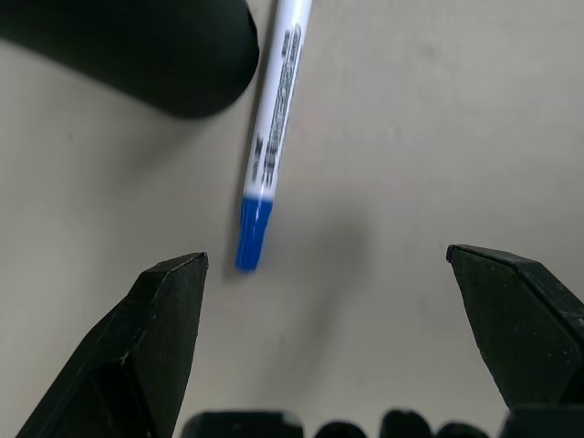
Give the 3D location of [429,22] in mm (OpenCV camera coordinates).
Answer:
(56, -81, 146)

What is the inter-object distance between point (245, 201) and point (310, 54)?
7.0 centimetres

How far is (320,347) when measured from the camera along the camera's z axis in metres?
0.158

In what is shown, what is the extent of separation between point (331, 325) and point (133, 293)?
10.3cm

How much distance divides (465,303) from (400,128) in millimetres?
80

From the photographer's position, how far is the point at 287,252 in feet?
0.526

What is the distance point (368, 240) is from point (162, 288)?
0.098 meters

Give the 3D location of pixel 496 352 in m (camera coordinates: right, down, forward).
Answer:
(0.047, 0.030, 0.082)

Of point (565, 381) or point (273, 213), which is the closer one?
point (565, 381)

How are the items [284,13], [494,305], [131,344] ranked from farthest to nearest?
1. [284,13]
2. [494,305]
3. [131,344]

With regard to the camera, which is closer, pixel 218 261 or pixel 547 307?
pixel 547 307

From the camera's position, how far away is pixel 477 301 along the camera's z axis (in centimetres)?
9.1

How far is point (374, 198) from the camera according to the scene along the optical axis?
0.151m

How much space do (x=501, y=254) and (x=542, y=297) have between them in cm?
1.9

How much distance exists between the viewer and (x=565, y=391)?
0.062 metres

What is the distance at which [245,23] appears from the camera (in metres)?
0.145

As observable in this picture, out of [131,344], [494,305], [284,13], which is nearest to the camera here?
[131,344]

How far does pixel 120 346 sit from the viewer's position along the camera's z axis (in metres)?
0.060

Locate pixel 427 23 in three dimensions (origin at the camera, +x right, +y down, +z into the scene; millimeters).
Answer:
(55, -81, 146)

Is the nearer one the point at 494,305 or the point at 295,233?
the point at 494,305

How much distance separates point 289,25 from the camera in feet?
0.484

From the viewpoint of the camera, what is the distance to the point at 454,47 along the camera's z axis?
144 millimetres

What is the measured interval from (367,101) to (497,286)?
3.81 inches
